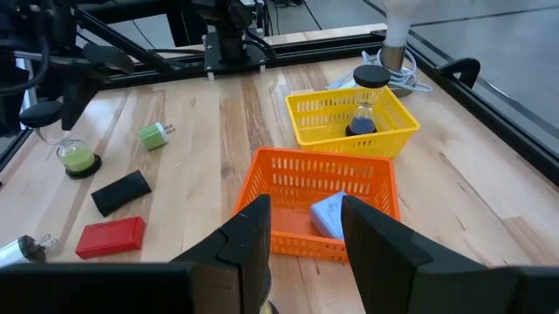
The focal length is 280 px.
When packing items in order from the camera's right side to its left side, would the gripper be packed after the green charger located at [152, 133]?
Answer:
no
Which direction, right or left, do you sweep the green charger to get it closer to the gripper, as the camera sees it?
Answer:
right
